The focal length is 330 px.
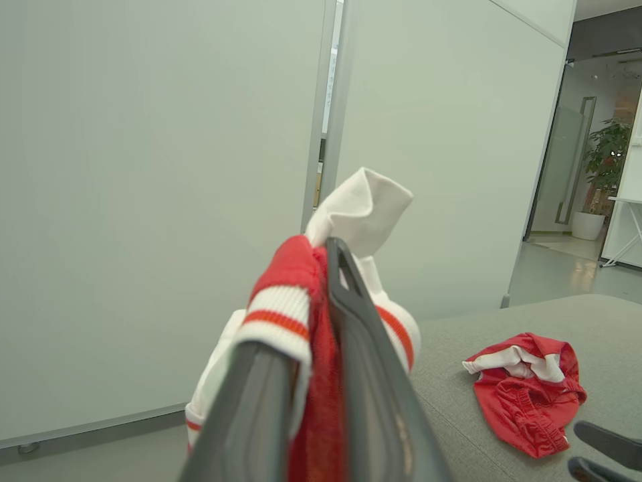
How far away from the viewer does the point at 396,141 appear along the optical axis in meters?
0.915

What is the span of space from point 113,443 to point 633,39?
202.24 inches

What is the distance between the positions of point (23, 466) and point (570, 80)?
530.7 centimetres

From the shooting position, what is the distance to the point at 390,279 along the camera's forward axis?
3.393ft

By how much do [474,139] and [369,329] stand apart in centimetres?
117.4

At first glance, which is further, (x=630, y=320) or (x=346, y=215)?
(x=630, y=320)

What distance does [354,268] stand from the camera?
0.301 ft

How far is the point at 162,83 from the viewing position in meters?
0.592

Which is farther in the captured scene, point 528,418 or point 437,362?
point 437,362

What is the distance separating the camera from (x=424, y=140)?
3.170 feet

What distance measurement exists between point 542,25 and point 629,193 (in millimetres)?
3156

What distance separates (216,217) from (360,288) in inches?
26.61

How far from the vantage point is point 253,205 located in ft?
2.466

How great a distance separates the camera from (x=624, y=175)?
3288mm

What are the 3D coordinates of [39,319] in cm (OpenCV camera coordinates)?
(-53.3, 15.0, 58.7)

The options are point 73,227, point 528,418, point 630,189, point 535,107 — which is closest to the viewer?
point 528,418

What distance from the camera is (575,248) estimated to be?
3950 millimetres

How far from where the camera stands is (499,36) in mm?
1022

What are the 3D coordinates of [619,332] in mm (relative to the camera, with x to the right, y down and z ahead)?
(707, 216, 785)

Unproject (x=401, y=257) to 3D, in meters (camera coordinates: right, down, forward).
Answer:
(0.253, 0.050, 1.040)

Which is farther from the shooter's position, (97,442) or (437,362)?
(97,442)

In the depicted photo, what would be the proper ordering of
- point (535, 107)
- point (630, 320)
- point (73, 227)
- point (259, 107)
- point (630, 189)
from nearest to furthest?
point (73, 227) < point (259, 107) < point (630, 320) < point (535, 107) < point (630, 189)

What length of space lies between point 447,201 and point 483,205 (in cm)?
19.4
